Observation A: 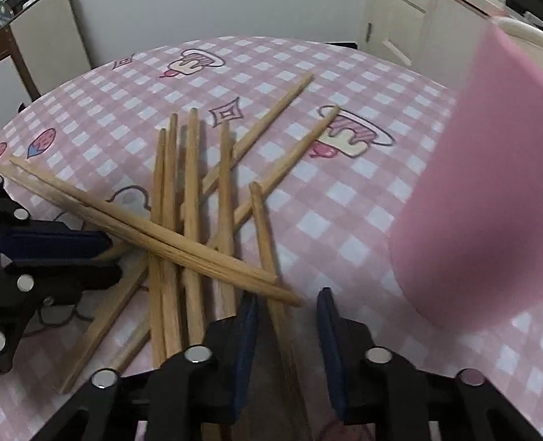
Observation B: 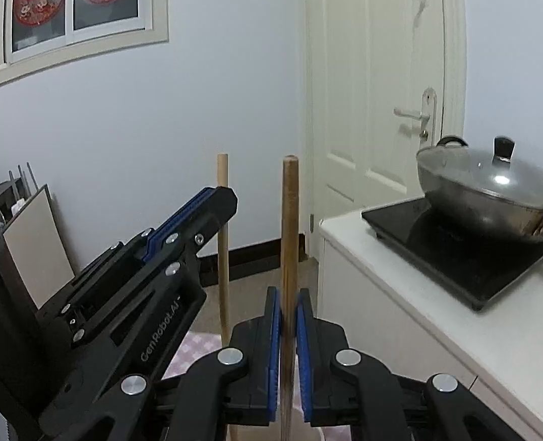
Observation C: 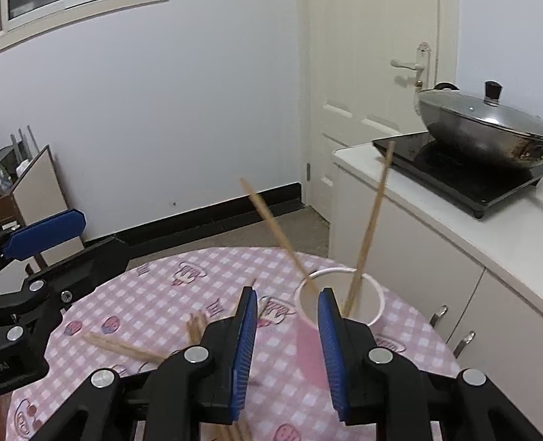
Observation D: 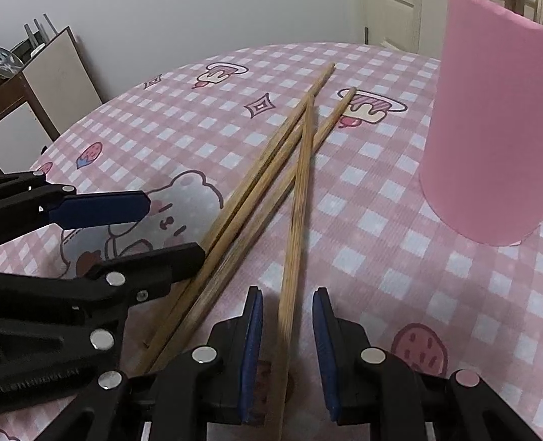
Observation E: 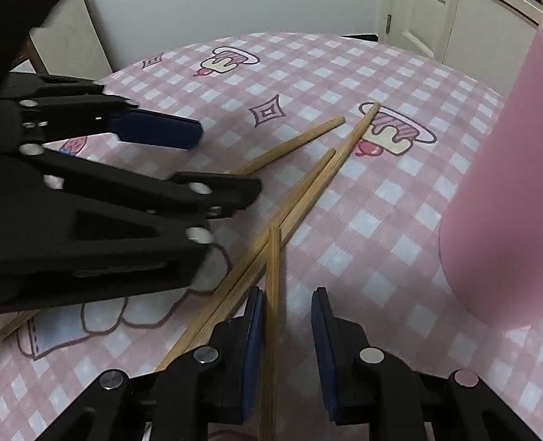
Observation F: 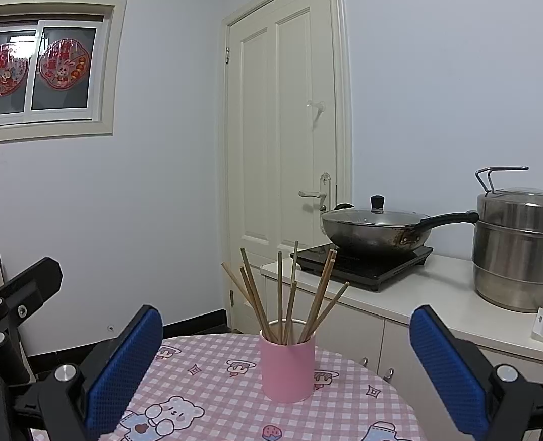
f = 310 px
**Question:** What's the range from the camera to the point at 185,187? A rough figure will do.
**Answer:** 71 inches.

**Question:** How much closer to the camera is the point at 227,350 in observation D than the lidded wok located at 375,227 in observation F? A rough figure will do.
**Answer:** 25 inches.

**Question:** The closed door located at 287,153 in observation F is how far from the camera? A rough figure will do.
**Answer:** 57 inches.

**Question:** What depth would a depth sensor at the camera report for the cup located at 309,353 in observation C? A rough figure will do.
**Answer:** 11 inches.

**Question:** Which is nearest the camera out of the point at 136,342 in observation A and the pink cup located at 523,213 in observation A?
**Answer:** The pink cup located at 523,213 in observation A.

